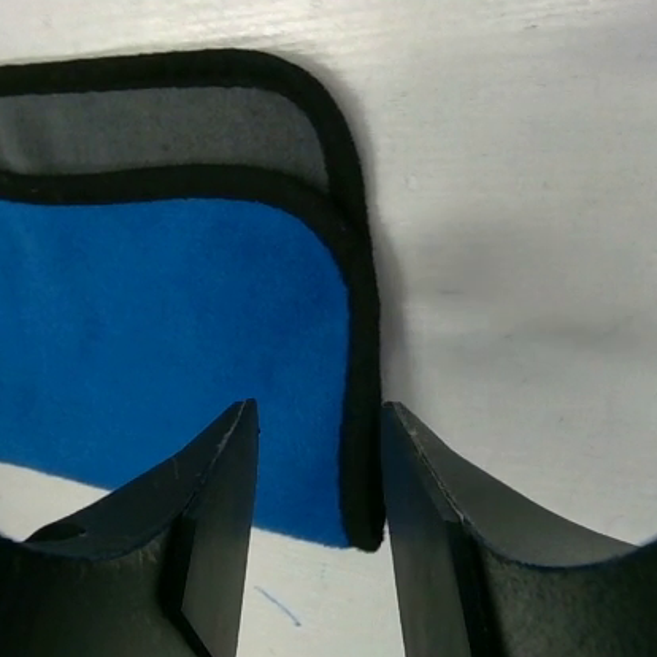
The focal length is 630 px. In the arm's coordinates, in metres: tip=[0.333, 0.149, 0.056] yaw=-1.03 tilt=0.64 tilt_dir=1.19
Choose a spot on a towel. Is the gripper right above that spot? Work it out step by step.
Towel: pixel (40, 332)
Spot straight below the gripper: (374, 357)
Gap right in the picture ≈ -0.134 m
Gap up in the picture ≈ -0.013 m, ignoring height (the point only appears above the landing spot because of the viewpoint)
Picture right, in the arm's axes = (cos(yaw), sin(yaw)) = (cos(-1.03), sin(-1.03)) = (0.515, -0.857)
Picture up, in the arm's axes = (-sin(yaw), cos(yaw)) = (0.857, 0.515)
Move = gap right × picture right + gap up × picture up = -0.134 × (0.515, -0.857) + (-0.013) × (0.857, 0.515) = (-0.080, 0.108) m
New position = tip + move = (0.333, 0.149) + (-0.080, 0.108) = (0.253, 0.257) m
Length of the move = √((-0.080)² + 0.108²) = 0.134 m
Lined up (within 0.02 m)? 0.134 ≥ 0.02, so no
